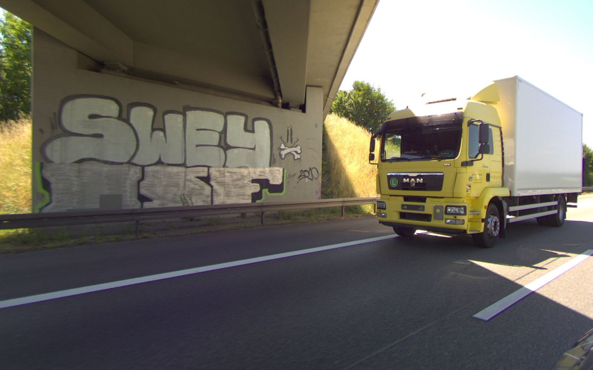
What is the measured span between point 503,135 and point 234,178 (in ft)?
31.9

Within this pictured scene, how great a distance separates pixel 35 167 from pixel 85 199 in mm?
1588

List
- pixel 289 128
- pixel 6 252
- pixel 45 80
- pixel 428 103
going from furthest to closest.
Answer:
pixel 289 128 → pixel 45 80 → pixel 428 103 → pixel 6 252

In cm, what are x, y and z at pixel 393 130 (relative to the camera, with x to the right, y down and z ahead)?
(246, -132, 897)

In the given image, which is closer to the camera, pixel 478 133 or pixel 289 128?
pixel 478 133

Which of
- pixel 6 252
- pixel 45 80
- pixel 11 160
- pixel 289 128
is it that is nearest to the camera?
pixel 6 252

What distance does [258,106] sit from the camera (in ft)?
49.9

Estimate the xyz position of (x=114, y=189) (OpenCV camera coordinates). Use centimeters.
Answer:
(-602, 16, 1159)

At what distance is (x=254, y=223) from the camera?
1191 cm

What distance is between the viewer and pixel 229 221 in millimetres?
13203

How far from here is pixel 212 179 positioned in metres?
13.9

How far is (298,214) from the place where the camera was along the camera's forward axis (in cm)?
1546

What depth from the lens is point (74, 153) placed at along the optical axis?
35.4ft

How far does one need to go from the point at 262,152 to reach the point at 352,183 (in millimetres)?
6325

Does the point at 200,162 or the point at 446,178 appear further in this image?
the point at 200,162

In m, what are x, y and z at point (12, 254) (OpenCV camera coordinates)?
(-5.54, 1.31, 6.84)

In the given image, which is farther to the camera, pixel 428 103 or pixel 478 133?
pixel 428 103

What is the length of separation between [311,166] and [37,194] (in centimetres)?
1096

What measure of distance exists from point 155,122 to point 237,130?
3321 millimetres

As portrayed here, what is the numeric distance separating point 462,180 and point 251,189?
949 centimetres

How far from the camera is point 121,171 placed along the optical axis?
1171 cm

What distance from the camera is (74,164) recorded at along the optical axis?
1078cm

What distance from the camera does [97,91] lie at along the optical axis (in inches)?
438
